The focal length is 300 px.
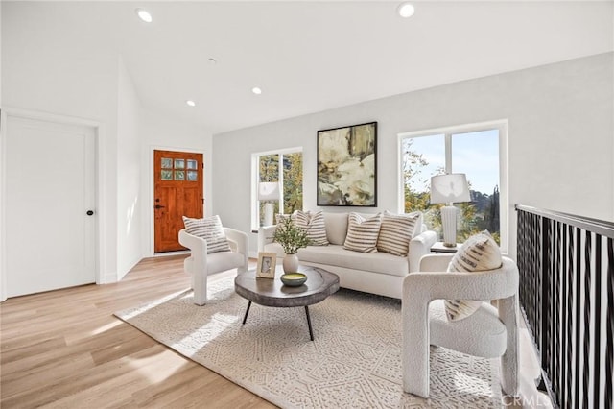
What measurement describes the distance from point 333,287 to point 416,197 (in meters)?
2.10

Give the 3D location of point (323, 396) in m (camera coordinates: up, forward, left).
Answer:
(-1.08, 1.66, -0.09)

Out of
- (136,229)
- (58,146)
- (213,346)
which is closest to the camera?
(213,346)

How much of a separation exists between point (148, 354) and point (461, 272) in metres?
2.16

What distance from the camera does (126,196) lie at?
14.8ft

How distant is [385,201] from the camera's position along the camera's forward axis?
4.11 metres

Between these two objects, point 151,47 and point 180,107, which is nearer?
point 151,47

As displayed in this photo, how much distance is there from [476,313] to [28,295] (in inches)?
178

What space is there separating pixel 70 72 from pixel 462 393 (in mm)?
5015

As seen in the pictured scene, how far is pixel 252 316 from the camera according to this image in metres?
2.75

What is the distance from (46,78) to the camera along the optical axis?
3.44 m

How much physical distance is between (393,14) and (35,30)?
3880 millimetres

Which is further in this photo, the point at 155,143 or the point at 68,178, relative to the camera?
the point at 155,143

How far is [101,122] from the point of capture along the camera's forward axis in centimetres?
386

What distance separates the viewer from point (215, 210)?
6535 millimetres

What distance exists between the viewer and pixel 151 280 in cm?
402

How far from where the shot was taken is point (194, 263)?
3.07m

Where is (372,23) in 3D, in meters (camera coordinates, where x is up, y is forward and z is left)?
(1.77, 2.89, -0.64)

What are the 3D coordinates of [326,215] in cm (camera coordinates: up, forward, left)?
(-16, 420, -28)

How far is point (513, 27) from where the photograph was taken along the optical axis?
2.66m

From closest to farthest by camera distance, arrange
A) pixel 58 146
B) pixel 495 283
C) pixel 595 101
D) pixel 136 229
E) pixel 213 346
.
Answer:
pixel 495 283
pixel 213 346
pixel 595 101
pixel 58 146
pixel 136 229

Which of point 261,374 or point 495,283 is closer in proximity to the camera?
point 495,283

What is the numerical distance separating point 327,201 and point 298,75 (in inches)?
73.8
